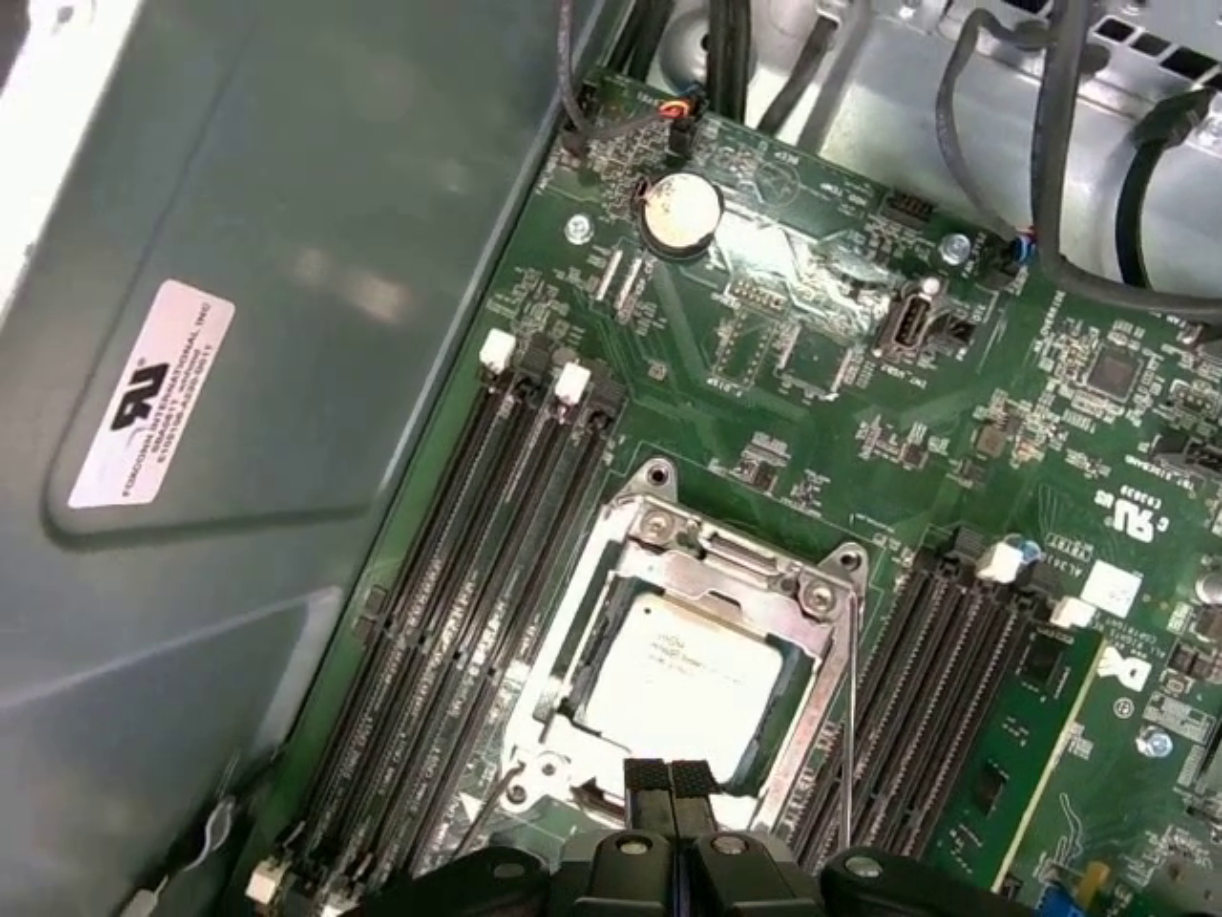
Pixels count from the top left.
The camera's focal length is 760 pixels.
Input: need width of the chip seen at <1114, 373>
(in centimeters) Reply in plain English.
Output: 1.2 centimeters or so.
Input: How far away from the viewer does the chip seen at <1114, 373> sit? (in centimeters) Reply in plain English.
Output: 19.9 centimeters.
